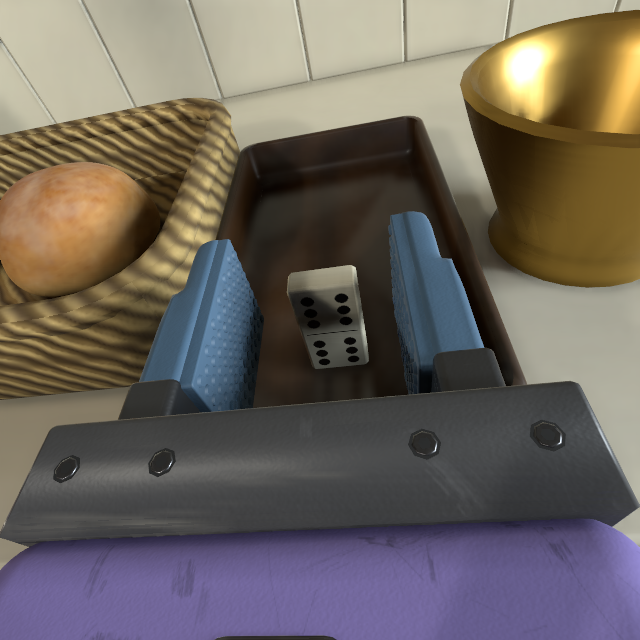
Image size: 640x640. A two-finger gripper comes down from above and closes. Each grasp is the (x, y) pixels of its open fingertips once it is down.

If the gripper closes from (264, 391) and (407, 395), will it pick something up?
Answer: No

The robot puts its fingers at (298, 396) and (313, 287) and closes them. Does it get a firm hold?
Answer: Yes

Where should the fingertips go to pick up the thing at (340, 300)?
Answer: [[258, 350], [407, 322]]

